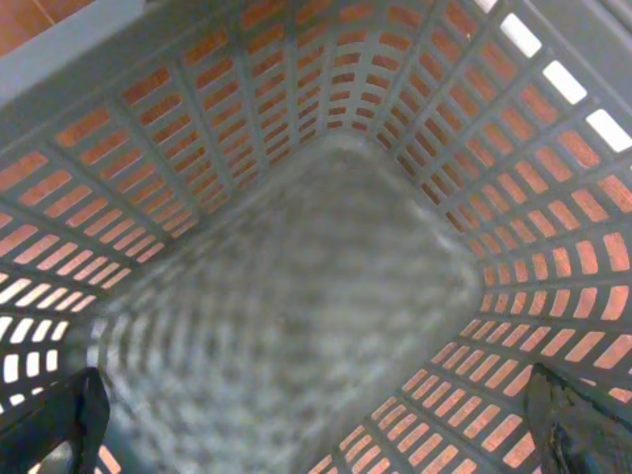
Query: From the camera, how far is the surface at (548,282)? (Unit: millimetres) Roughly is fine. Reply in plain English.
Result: The camera's distance to the surface at (548,282) comes out to 326 mm.
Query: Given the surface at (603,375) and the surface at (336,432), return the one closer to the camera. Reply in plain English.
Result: Of the surface at (603,375) and the surface at (336,432), the camera is closer to the surface at (603,375).
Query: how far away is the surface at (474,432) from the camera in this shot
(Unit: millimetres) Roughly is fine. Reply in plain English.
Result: The surface at (474,432) is at a depth of 264 mm.
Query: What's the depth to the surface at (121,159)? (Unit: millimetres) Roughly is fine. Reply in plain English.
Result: The distance from the camera to the surface at (121,159) is 249 mm.
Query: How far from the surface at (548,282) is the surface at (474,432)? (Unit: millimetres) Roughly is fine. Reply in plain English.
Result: The Euclidean distance from the surface at (474,432) to the surface at (548,282) measures 133 mm.
